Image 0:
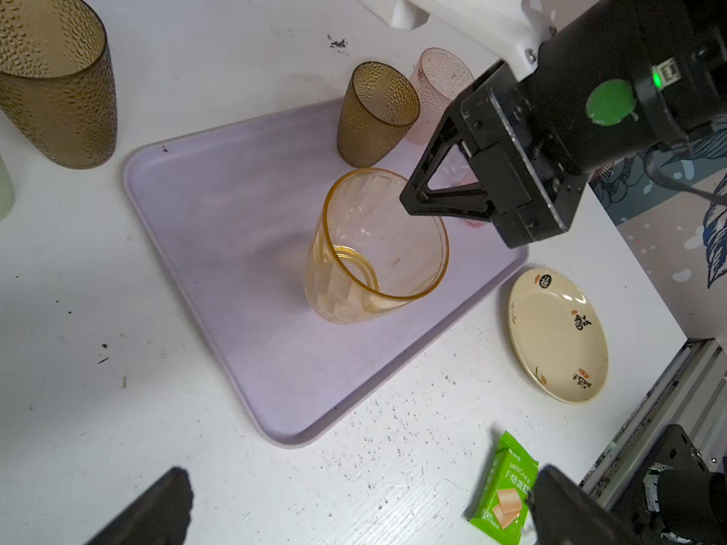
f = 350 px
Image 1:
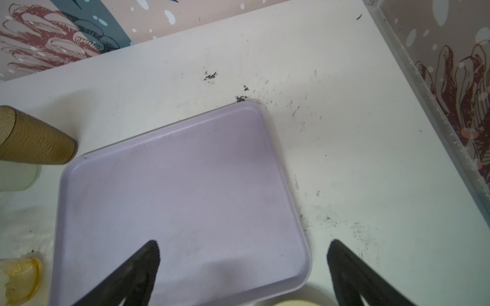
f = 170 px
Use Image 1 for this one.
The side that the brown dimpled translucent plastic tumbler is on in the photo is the left.
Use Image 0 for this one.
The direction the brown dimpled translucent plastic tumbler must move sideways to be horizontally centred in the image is right.
